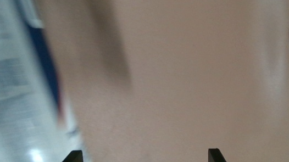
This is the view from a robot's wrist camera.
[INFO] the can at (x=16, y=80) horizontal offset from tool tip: Left by 9 centimeters.
